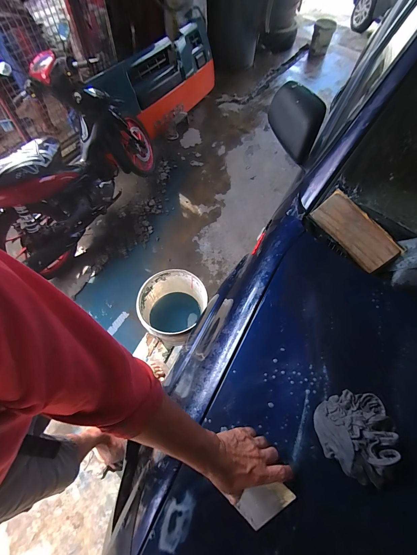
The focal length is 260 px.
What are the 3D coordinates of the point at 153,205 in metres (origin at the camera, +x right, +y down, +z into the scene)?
(-0.559, -0.725, 2.603)

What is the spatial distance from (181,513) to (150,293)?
0.890 metres

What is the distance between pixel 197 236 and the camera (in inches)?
95.63

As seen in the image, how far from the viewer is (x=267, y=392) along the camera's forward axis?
1.836 ft

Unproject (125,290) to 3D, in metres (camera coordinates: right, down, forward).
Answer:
(-0.693, 0.108, 2.146)

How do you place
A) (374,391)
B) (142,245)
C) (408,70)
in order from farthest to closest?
1. (142,245)
2. (408,70)
3. (374,391)

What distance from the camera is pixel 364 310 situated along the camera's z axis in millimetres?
613

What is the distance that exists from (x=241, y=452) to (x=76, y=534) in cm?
165.6

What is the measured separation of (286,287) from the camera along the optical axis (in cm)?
66.6

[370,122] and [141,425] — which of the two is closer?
[141,425]

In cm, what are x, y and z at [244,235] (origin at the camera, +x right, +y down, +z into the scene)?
(34.1, -40.0, 248.0)

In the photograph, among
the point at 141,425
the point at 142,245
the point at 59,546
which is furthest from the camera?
the point at 142,245

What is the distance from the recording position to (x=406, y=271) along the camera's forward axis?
2.207 ft

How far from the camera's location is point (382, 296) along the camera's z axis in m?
0.629

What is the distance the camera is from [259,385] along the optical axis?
0.568 metres

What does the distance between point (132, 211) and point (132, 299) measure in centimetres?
96.9

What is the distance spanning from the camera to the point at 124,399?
0.337 meters

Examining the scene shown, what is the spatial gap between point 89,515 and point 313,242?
187.2cm

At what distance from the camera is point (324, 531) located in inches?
17.72

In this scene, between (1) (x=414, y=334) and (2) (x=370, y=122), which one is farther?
(2) (x=370, y=122)

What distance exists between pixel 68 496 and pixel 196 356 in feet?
4.731

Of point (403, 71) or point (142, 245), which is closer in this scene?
point (403, 71)

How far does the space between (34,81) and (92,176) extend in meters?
0.709
